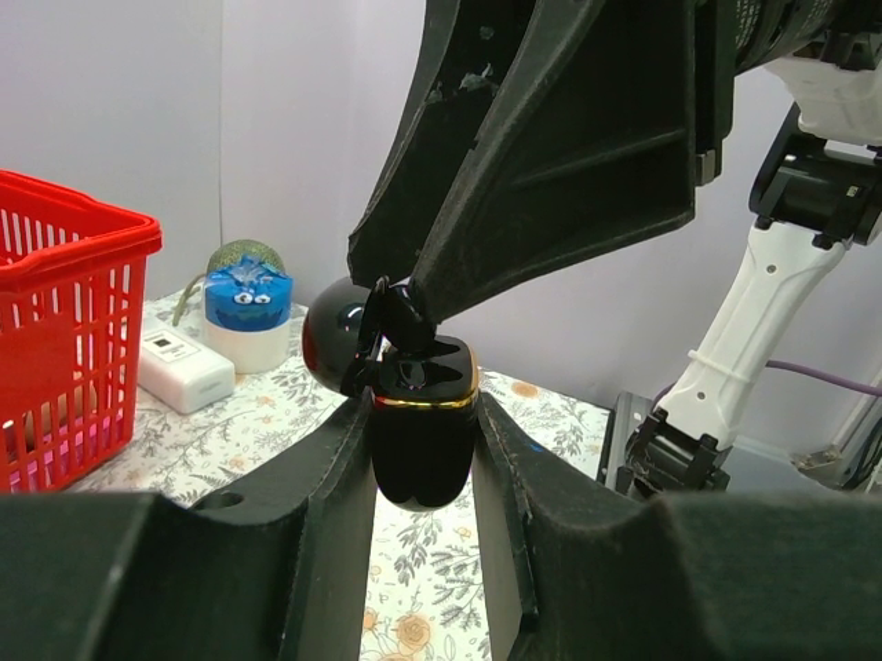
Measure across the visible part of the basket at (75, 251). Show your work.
True span ≈ 26.1 cm
Edges: (80, 194), (80, 475)
Apparent span = 475 - 194 = 281 px
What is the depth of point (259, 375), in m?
0.72
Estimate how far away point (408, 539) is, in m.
0.51
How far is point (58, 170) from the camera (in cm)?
68.6
